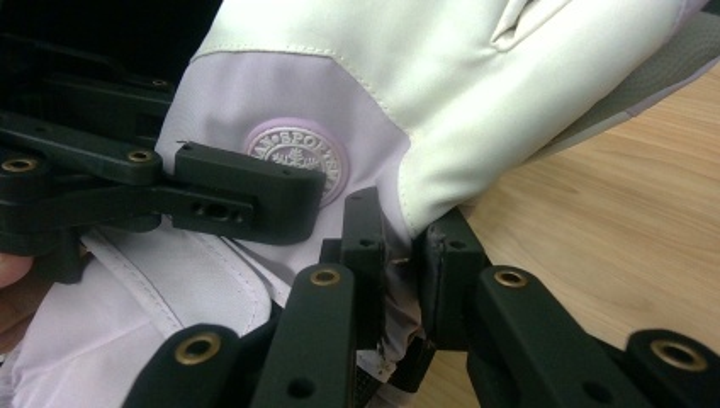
What is the distance between the camera and the surface at (452, 344)? Tell me briefly.
Answer:
I'd estimate 79 millimetres.
Can you see the round badge?
Answer:
yes
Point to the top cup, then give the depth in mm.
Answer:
I can't tell, because I don't see any top cup.
